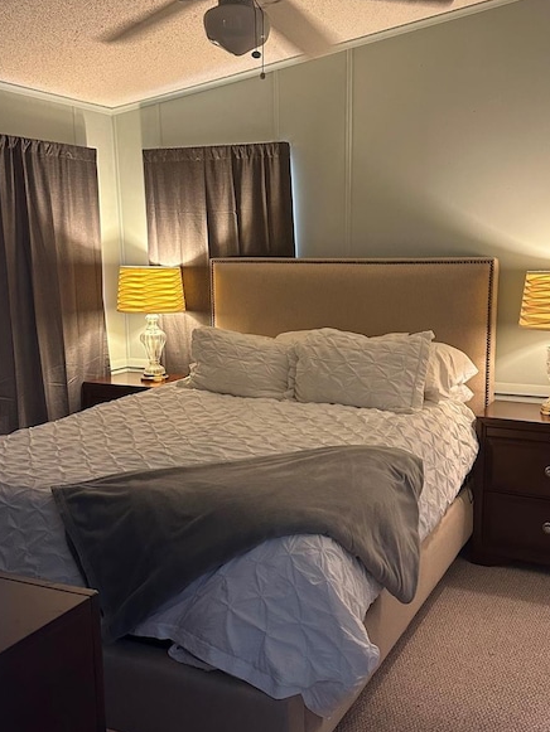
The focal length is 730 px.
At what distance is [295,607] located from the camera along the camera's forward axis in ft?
6.03

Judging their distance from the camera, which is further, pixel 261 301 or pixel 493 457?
pixel 261 301

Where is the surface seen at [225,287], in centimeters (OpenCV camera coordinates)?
(-30, -47, 437)

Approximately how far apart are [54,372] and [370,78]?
243 centimetres

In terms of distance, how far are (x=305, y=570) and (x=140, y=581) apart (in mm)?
462

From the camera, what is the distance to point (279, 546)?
6.30ft

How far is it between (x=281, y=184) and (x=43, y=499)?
101 inches

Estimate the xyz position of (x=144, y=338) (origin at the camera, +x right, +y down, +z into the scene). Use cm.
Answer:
(-81, -17, 455)

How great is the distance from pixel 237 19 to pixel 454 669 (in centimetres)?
230

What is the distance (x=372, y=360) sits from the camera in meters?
3.41

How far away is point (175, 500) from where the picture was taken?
2.11 meters

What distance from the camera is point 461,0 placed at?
3525mm

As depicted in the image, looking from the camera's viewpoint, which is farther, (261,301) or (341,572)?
(261,301)

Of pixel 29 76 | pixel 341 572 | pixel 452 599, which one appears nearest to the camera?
pixel 341 572

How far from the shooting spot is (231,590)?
6.19ft

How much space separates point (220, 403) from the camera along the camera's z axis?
350 cm

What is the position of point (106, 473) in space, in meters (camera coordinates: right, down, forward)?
(-0.55, 0.35, 2.42)

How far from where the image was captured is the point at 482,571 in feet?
10.9

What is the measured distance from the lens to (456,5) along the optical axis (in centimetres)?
358

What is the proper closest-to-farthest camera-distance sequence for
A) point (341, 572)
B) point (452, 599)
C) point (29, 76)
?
point (341, 572), point (452, 599), point (29, 76)

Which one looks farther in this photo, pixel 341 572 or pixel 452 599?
pixel 452 599

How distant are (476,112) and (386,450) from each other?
6.69 feet

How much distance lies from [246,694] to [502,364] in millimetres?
2433
